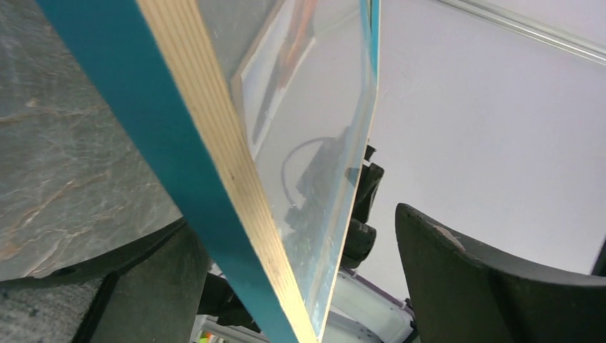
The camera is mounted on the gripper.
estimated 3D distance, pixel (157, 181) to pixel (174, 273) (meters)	0.206
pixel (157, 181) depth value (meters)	0.283
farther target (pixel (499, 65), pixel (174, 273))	pixel (499, 65)
